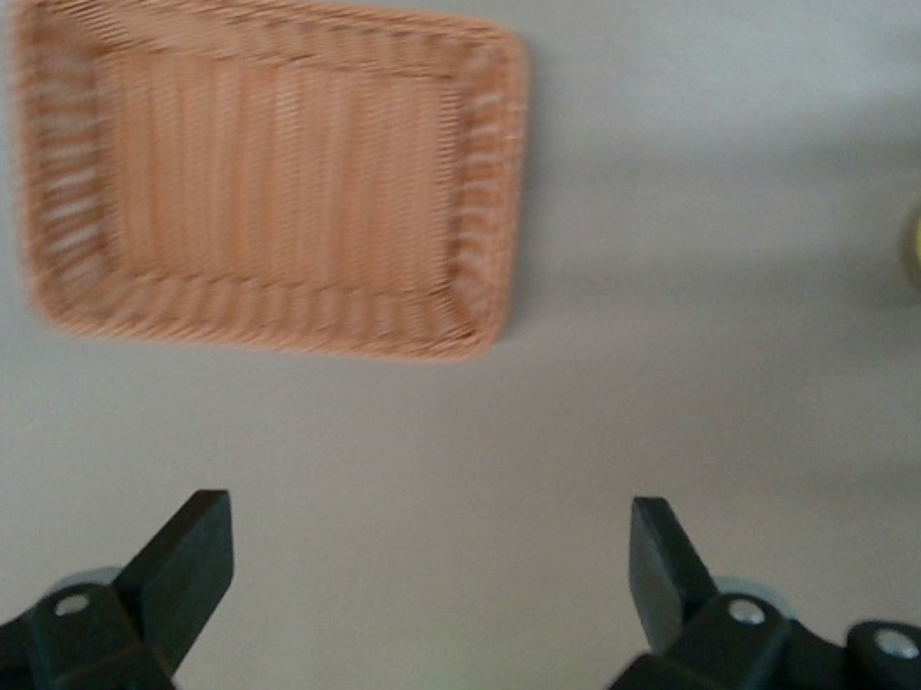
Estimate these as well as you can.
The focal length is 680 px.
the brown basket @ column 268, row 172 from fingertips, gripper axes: left by 15.1 cm / up by 11.1 cm / forward by 37.6 cm
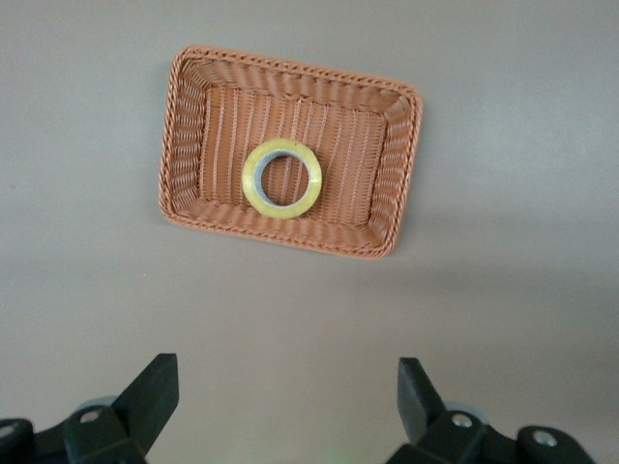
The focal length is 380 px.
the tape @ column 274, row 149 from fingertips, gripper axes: left by 4.4 cm / up by 15.1 cm / forward by 37.3 cm
